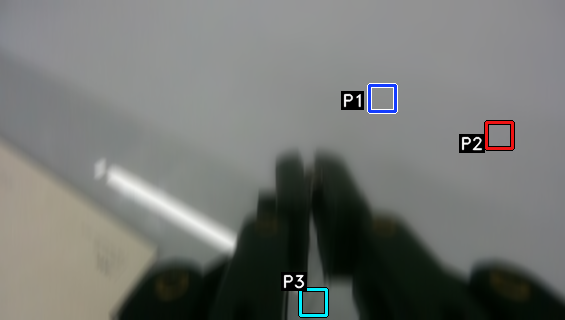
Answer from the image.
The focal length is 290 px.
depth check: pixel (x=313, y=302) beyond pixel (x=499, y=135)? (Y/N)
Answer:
N.
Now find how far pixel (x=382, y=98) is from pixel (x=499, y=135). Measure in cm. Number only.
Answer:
6.9
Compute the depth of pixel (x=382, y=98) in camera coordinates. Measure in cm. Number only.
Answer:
17.9
